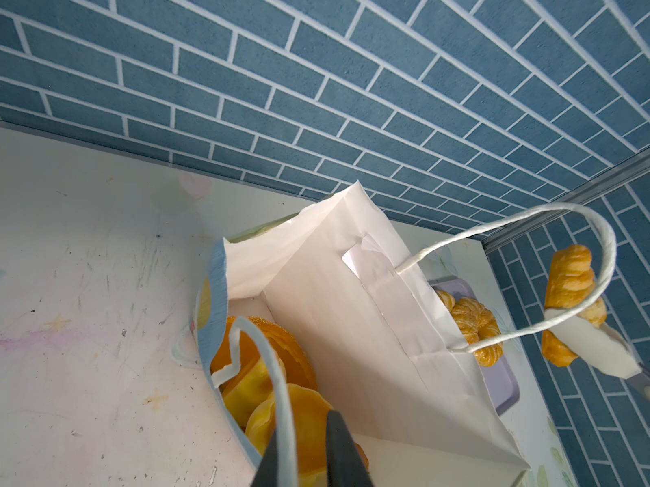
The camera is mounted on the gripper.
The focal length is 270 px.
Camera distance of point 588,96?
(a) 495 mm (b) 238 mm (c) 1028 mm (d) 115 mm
(a)
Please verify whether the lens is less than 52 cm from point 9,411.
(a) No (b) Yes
(b)
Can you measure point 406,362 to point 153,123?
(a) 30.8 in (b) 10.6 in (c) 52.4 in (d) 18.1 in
(d)
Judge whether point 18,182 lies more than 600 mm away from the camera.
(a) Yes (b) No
(b)
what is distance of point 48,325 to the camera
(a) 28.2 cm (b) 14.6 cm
(a)
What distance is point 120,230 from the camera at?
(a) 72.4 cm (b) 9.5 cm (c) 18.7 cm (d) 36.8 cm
(d)
